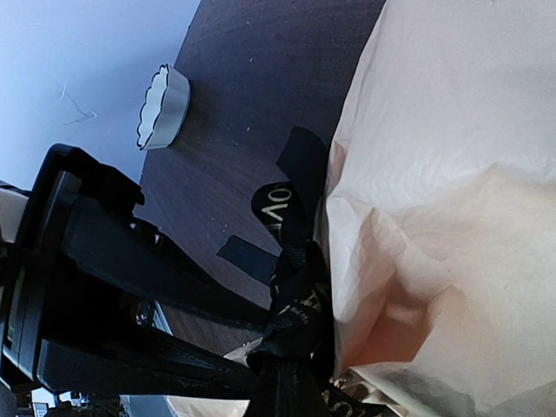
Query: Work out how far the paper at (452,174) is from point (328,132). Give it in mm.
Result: 151
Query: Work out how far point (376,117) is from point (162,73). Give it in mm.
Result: 456
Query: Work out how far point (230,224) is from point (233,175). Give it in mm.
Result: 47
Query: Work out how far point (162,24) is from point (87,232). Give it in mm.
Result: 577
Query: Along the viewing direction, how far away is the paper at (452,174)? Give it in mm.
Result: 46
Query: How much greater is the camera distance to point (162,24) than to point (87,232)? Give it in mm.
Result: 400
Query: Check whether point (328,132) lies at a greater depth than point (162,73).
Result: no
